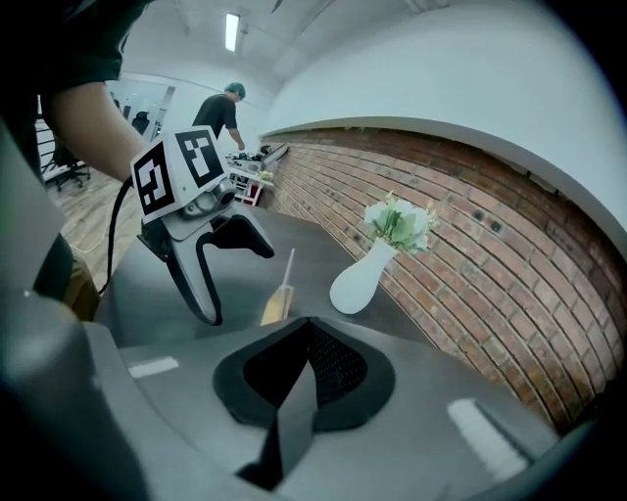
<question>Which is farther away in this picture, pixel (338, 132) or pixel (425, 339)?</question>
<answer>Pixel (338, 132)</answer>
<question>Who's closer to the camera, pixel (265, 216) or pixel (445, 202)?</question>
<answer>Pixel (445, 202)</answer>
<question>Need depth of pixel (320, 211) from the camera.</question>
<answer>1002 millimeters</answer>
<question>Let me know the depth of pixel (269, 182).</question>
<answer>1533 millimeters</answer>
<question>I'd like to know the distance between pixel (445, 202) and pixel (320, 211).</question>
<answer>723 millimeters</answer>
